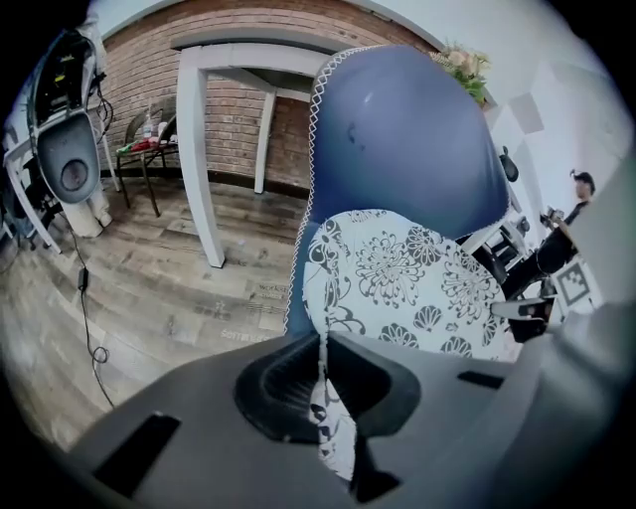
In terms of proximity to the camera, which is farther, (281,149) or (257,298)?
(281,149)

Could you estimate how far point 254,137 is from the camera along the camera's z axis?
2.931 feet

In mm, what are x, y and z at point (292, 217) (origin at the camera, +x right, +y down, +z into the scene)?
(-247, -331, 1268)

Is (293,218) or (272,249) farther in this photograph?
(293,218)

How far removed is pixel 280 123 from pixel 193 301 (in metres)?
1.255

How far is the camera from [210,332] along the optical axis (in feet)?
1.873

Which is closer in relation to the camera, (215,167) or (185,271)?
(185,271)

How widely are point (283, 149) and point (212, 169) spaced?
646 mm

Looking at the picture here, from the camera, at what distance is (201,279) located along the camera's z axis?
2.257ft

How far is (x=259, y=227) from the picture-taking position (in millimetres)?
1070

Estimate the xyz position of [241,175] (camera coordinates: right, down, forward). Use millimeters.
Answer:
(-677, -684, 1109)

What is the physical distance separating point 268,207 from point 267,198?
12.9 centimetres

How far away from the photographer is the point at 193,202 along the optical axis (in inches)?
16.28

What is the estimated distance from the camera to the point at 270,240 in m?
1.030

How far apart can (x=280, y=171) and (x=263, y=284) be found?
93.4cm

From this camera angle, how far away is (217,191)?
1084 mm

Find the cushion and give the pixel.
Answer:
(407, 282)

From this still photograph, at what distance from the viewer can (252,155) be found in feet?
3.219
